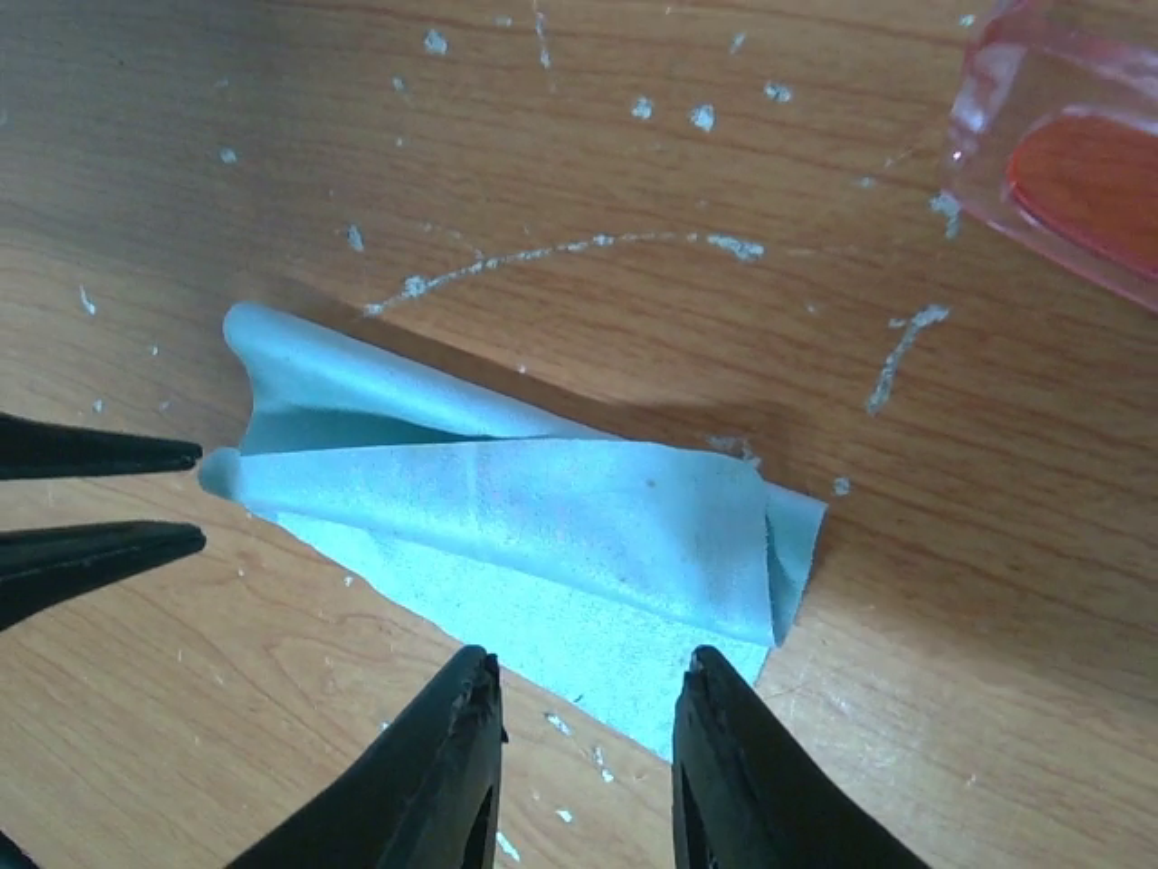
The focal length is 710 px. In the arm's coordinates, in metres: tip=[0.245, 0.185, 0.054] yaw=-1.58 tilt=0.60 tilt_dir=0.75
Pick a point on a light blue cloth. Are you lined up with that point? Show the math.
Light blue cloth: pixel (569, 547)
Going straight down, the gripper lands at: (677, 597)
Error right in the picture ≈ -0.021 m
Error up in the picture ≈ 0.007 m
Picture right, in the arm's axes = (cos(yaw), sin(yaw)) = (cos(-1.58), sin(-1.58)) = (-0.009, -1.000)
Picture up, in the arm's axes = (-sin(yaw), cos(yaw)) = (1.000, -0.009)
Move = error right × picture right + error up × picture up = -0.021 × (-0.009, -1.000) + 0.007 × (1.000, -0.009) = (0.007, 0.021) m
Goal = tip + move = (0.245, 0.185) + (0.007, 0.021) = (0.252, 0.206) m
Distance to move = √(0.007² + 0.021²) = 0.022 m
Lined up (within 0.02 m)? 0.022 ≥ 0.02, so no
